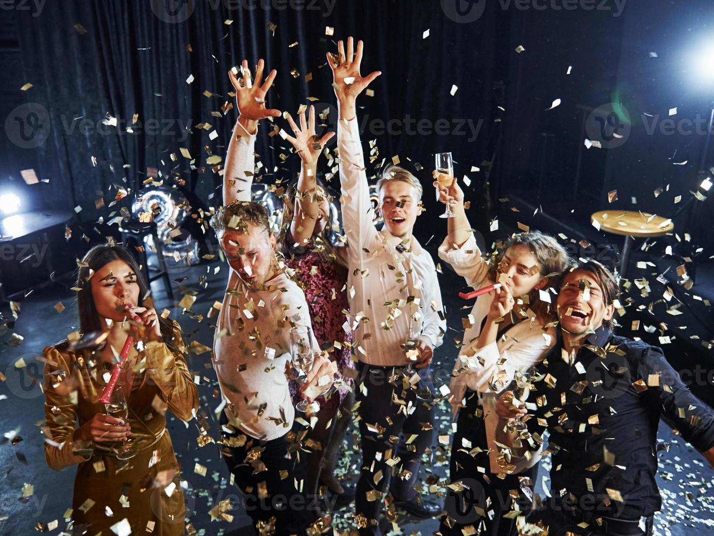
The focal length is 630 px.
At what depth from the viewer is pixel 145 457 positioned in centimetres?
210

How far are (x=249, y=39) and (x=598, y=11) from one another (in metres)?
3.24

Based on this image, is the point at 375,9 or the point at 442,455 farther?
the point at 375,9

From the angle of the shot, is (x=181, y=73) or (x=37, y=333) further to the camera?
(x=181, y=73)

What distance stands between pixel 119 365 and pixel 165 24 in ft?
16.4

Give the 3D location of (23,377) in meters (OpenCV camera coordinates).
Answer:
(-2.38, 0.78, 4.49)

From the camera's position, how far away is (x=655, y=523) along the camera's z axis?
2883 mm

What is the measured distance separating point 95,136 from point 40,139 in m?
0.50

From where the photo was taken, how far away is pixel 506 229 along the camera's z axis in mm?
6411

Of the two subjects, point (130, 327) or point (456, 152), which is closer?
point (130, 327)

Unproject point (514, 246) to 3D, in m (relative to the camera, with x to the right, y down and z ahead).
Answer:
(0.62, -0.08, 2.48)

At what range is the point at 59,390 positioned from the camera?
2.00 metres

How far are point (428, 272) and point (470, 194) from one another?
4042mm

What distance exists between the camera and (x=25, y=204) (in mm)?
5917

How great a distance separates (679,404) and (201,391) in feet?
9.48

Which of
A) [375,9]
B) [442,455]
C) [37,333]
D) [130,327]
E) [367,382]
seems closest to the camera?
[130,327]

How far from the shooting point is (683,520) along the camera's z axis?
2.89 m

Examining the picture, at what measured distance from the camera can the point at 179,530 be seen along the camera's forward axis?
7.34 ft

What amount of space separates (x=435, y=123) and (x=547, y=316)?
14.1ft

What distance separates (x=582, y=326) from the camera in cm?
215

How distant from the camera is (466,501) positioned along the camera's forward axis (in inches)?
96.6

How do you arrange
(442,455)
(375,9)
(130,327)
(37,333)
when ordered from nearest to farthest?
(130,327) → (442,455) → (37,333) → (375,9)

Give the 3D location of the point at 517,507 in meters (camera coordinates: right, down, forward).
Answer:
(0.59, 0.89, 2.34)
